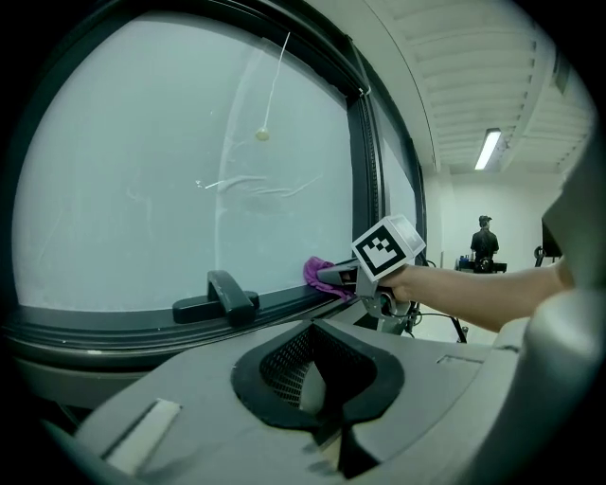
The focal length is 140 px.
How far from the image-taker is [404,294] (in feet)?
0.598

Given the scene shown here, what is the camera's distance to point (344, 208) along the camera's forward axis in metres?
0.416

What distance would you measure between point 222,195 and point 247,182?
0.049m

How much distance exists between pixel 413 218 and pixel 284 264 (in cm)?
150.0

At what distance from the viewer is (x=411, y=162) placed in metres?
1.496

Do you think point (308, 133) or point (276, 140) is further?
point (308, 133)

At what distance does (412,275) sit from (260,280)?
246 millimetres

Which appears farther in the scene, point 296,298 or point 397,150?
point 397,150

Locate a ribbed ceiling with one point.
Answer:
(472, 66)

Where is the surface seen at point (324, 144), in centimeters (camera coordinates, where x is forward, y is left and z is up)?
(35.3, -5.5, 27.7)

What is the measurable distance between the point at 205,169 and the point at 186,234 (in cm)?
10.3

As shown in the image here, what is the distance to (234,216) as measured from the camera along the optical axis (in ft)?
0.704

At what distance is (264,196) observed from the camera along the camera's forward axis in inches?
9.79

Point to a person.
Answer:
(485,243)

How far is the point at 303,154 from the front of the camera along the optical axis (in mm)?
306

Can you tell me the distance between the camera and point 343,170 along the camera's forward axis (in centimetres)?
41.1

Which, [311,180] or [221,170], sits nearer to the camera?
[221,170]

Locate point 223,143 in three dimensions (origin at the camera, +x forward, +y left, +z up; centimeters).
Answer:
(19.1, 13.5, 16.6)

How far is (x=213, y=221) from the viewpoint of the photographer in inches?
7.61
